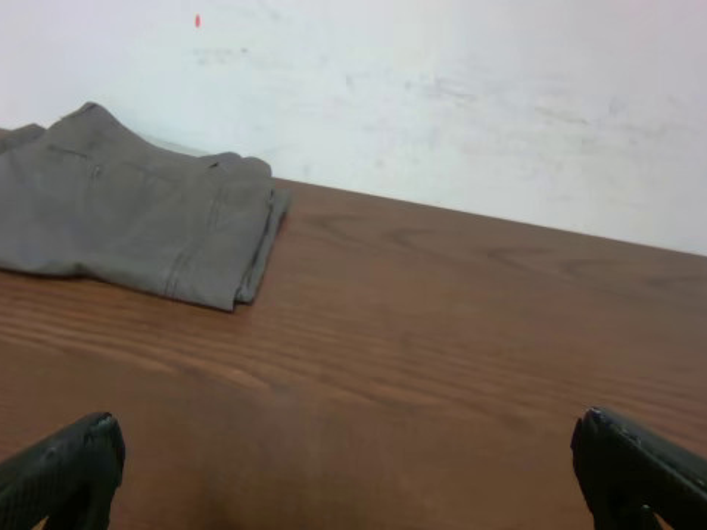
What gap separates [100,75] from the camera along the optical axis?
55.7cm

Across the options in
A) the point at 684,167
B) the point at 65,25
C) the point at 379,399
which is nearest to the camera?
the point at 379,399

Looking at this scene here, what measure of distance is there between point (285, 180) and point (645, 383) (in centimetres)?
44.5

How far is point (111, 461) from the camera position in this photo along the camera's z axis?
0.09 meters

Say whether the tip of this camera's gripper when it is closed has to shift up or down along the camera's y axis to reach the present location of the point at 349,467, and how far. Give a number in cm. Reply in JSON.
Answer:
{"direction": "down", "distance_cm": 8.5}

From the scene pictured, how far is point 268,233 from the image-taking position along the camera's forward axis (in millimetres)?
467

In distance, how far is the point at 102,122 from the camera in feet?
1.77

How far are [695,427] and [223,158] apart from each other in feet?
1.62

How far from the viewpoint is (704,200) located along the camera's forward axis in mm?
595

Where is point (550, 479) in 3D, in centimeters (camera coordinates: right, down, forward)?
(12.2, 13.3, 29.6)

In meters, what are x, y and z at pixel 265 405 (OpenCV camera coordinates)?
(-0.056, 0.091, 0.307)

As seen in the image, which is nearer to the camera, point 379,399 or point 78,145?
point 379,399

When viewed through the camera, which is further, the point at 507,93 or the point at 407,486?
the point at 507,93

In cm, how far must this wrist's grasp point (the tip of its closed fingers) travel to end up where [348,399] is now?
23.4

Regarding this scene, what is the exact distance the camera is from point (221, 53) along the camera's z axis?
1.759 feet

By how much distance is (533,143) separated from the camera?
568 mm

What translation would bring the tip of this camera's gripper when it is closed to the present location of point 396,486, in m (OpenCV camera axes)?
(0.027, 0.094, 0.179)

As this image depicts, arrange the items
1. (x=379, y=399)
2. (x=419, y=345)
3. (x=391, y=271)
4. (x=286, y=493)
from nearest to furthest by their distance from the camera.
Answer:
(x=286, y=493) < (x=379, y=399) < (x=419, y=345) < (x=391, y=271)

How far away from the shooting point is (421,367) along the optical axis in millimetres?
362

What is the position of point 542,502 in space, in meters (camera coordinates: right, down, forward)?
(0.112, 0.141, 0.281)

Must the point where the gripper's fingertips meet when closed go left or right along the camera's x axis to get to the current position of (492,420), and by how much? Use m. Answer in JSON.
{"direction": "right", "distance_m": 0.097}

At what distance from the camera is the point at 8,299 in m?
0.35

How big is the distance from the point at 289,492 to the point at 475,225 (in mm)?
417

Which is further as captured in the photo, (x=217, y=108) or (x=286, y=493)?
(x=217, y=108)

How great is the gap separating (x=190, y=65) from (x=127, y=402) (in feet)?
1.33

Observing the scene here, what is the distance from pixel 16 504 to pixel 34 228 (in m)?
0.38

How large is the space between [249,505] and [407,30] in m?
0.47
